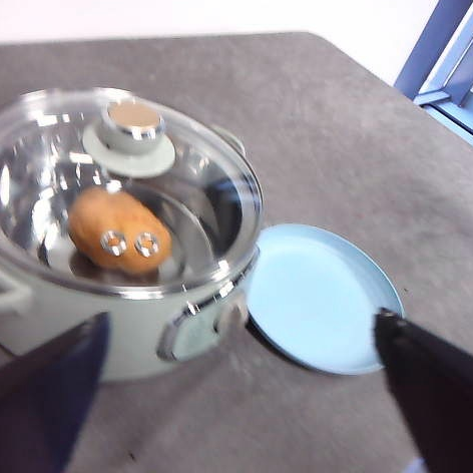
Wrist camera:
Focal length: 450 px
To move the blue plate @ column 318, row 292 toward the frame edge it is already nearest, should the wrist yaw right or left?
Answer:
Left.
If the potato were slid sideways to the nearer side edge of the photo, which edge would it reach, left or right?
Answer:
Left.
